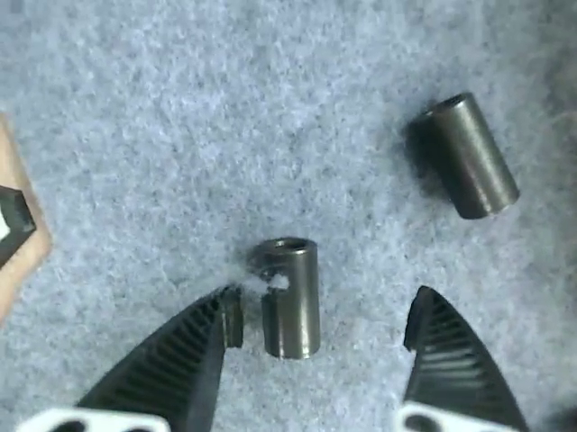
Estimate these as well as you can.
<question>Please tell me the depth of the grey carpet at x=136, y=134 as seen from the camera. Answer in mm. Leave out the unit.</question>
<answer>124</answer>
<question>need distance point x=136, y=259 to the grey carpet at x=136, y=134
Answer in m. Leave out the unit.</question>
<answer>0.04</answer>
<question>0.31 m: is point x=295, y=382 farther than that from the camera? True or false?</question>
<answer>False</answer>
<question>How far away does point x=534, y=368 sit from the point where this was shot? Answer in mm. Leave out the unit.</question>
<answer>148</answer>
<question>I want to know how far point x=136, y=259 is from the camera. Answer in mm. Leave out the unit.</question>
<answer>131</answer>
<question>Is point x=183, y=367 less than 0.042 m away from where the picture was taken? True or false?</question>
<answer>False</answer>
